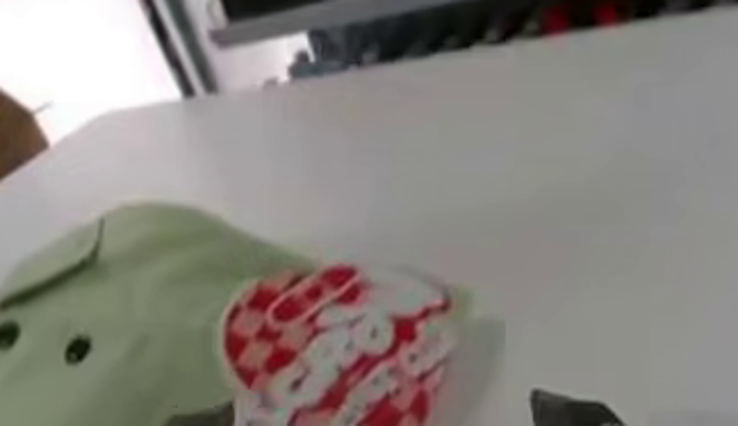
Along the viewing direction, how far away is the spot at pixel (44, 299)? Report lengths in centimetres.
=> Around 37 centimetres.
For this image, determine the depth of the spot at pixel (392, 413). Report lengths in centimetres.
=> The depth is 28 centimetres.
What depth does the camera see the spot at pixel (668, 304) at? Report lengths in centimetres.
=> The spot at pixel (668, 304) sits about 29 centimetres away.
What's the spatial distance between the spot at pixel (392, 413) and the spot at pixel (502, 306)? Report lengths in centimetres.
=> Close to 8 centimetres.
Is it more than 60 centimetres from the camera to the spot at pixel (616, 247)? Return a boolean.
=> false
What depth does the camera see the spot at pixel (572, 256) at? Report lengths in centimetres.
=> It's 34 centimetres away.
